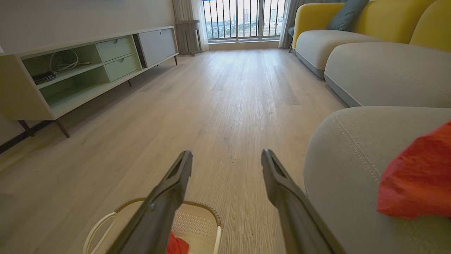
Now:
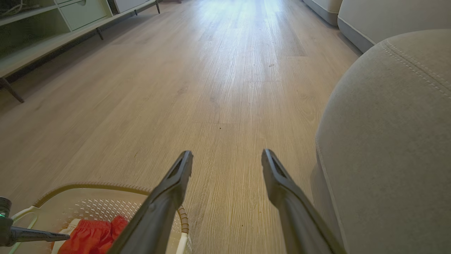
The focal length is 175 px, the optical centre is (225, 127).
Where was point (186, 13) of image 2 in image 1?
[199, 66]
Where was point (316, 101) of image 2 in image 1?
[307, 142]
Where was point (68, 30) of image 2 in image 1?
[108, 81]
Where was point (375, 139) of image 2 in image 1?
[324, 166]
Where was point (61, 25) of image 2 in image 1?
[103, 77]
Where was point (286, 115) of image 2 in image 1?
[284, 153]
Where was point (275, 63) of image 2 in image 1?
[274, 111]
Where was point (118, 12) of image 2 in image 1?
[146, 66]
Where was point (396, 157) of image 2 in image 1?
[331, 175]
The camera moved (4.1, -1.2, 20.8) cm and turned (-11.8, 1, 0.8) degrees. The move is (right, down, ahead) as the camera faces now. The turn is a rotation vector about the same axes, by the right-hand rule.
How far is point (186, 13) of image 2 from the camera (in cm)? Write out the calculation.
Same point in image 1: (199, 66)
Lens distortion: small
Without the rotation = (199, 66) rotated by (11.8, -1, -0.8) degrees = (192, 22)
Parallax in y = 22 - 13 = 9 px, too small to triangulate
Depth by eye ≈ 216.4 cm
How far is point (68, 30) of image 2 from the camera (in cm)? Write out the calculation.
Same point in image 1: (108, 81)
Lens distortion: too large to triangulate
Depth by eye ≈ 109.8 cm
